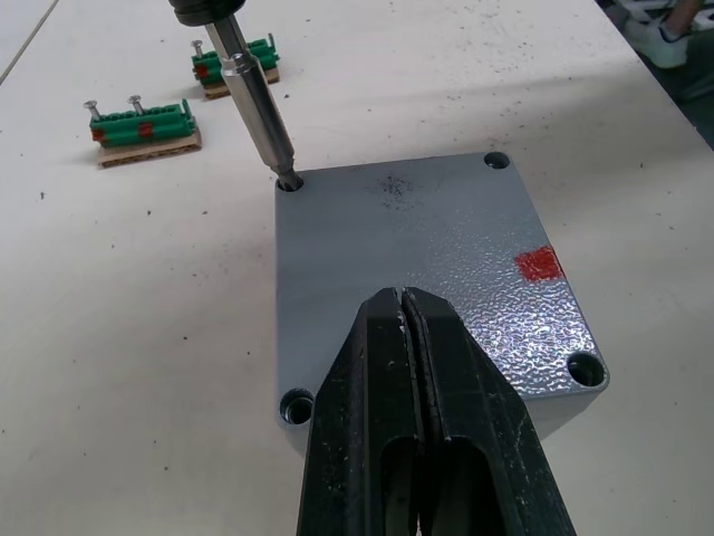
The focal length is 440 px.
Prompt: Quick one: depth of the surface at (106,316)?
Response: around 6.5 inches

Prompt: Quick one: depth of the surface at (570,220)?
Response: around 7.4 inches

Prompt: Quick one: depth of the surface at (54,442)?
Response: around 5.4 inches

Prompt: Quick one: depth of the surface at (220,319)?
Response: around 6.4 inches

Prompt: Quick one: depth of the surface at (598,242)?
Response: around 7.1 inches

